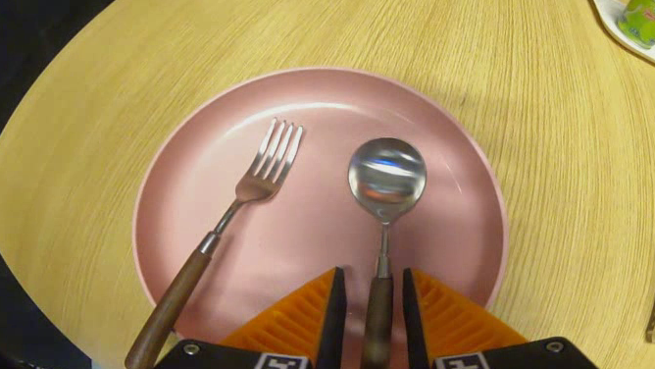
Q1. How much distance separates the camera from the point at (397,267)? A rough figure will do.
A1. 7 inches.

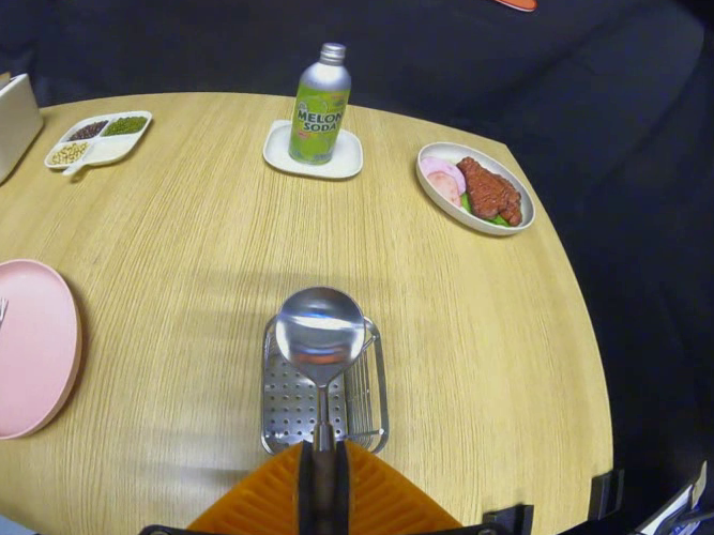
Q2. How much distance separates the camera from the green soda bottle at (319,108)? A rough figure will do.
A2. 14 inches.

